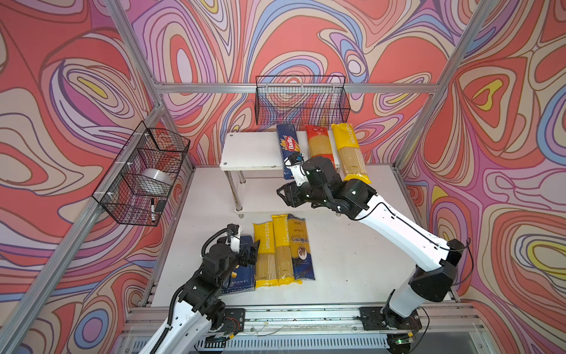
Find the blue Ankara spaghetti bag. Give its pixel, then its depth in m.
(302, 268), 0.839 m
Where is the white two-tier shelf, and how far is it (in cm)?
(242, 152), 78.8 cm
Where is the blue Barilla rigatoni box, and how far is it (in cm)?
(242, 278), 77.7 cm
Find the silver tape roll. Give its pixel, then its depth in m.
(162, 176), 0.750 m
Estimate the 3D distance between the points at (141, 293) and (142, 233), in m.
0.231
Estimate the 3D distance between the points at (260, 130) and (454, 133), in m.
0.845
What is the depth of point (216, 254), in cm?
58.2
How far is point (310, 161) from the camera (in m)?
0.534
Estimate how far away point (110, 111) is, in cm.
69.7
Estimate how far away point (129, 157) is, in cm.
72.8
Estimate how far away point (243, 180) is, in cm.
105.8
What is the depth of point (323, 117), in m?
1.060
